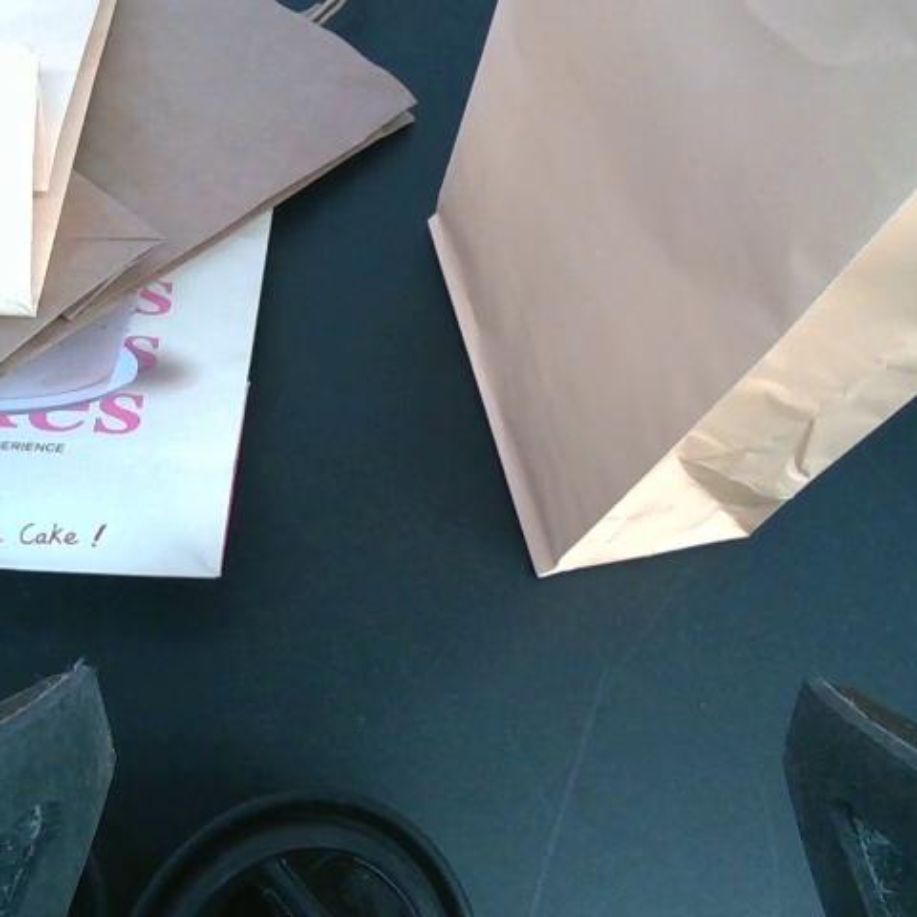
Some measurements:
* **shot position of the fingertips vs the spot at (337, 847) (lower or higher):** Higher.
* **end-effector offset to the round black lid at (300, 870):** Left: 3.6 centimeters, down: 9.3 centimeters and forward: 4.5 centimeters.
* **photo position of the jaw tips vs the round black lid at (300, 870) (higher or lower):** Higher.
